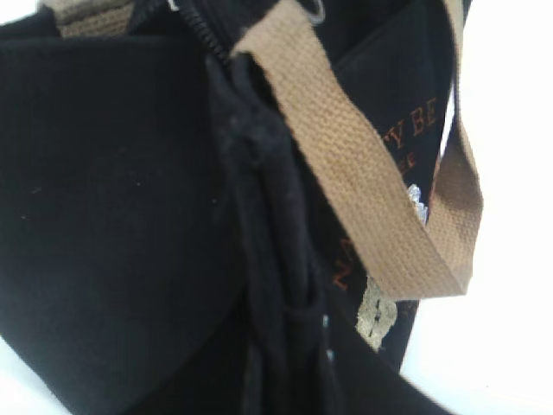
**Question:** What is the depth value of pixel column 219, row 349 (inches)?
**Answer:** 3.2 inches

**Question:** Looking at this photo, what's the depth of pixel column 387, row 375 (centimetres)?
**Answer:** 7.4 centimetres

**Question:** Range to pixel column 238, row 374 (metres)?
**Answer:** 0.072 metres

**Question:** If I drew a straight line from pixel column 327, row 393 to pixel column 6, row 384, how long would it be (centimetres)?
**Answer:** 20.8 centimetres

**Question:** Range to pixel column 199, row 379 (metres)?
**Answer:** 0.070 metres

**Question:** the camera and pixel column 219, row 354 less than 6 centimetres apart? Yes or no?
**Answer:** No

